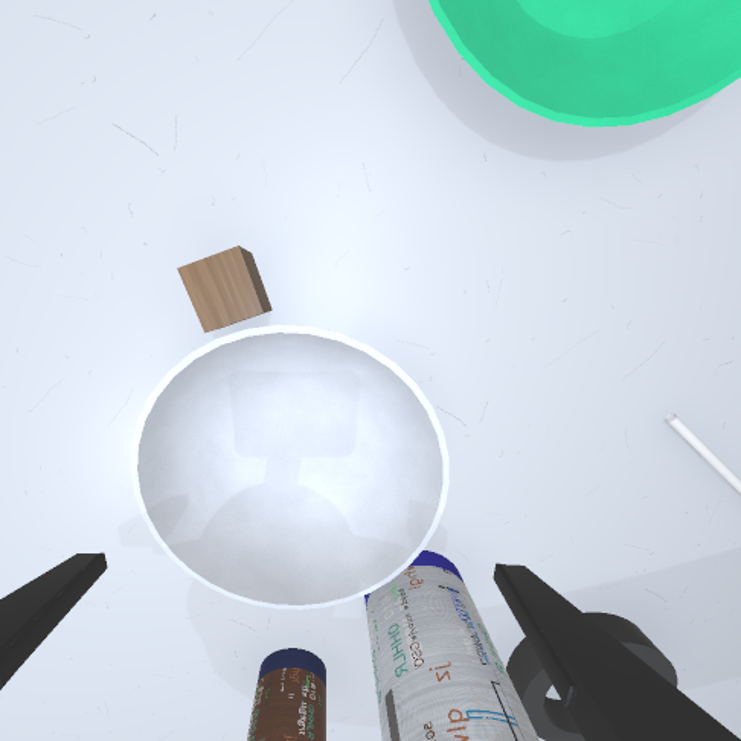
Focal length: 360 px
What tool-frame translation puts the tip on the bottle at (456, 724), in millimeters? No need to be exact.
59 millimetres to the right, 91 millimetres down, 20 millimetres forward

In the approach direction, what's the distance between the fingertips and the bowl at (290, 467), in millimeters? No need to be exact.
116 millimetres

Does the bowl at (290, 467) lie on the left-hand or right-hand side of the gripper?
left

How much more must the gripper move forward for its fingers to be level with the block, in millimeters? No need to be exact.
87 millimetres

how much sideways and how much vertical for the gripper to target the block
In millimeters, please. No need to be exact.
40 millimetres to the left, 75 millimetres up

